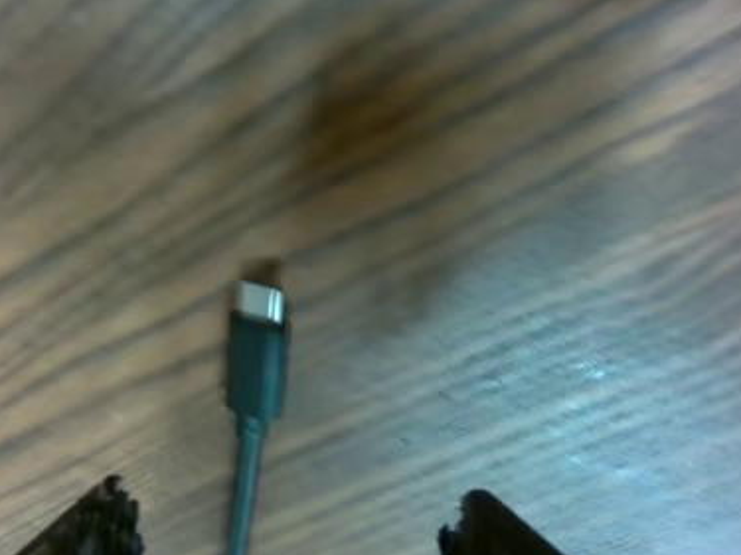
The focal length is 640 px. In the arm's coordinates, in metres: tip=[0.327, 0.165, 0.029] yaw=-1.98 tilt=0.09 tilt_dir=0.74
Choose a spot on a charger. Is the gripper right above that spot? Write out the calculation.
Charger: at (255, 360)
Going straight down, the gripper lands at: (323, 386)
Offset right in the image ≈ -0.013 m
Offset up in the image ≈ 0.007 m
Image right, in the arm's axes = (cos(yaw), sin(yaw)) = (cos(-1.98), sin(-1.98)) = (-0.398, -0.917)
Image up, in the arm's axes = (-sin(yaw), cos(yaw)) = (0.917, -0.398)
Move = offset right · image right + offset up · image up = -0.013 · (-0.398, -0.917) + 0.007 · (0.917, -0.398) = (0.012, 0.009) m
New position = tip + move = (0.327, 0.165) + (0.012, 0.009) = (0.339, 0.174) m
Distance to move = √(0.012² + 0.009²) = 0.015 m
Lined up (within 0.02 m)? 0.015 < 0.02, so yes
